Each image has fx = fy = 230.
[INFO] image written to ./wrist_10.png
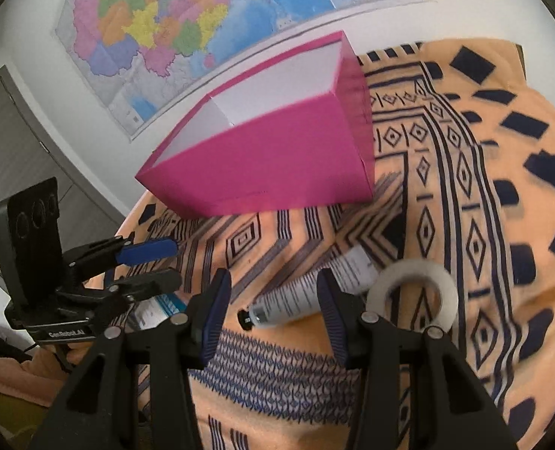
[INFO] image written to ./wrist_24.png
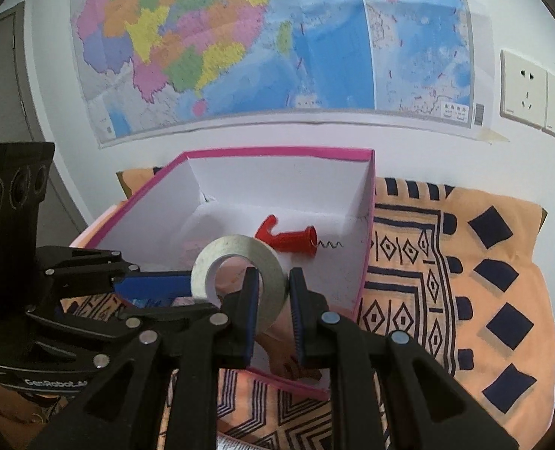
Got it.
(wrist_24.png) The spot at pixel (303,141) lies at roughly 0.311 metres from the camera.
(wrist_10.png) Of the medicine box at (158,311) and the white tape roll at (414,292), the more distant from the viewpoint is the medicine box.
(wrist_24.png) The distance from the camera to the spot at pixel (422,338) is 0.174 metres.
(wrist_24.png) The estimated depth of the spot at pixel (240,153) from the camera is 0.308 metres.
